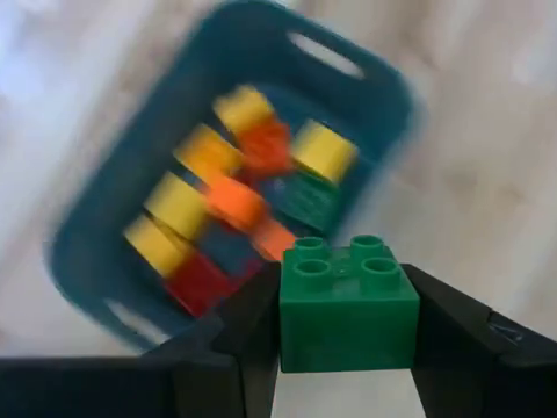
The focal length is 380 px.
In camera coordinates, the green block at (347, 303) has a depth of eight centimetres.
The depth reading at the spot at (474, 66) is twenty-eight centimetres.
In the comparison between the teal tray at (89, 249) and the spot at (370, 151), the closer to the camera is the teal tray at (89, 249).
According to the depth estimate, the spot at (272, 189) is twenty-eight centimetres from the camera.
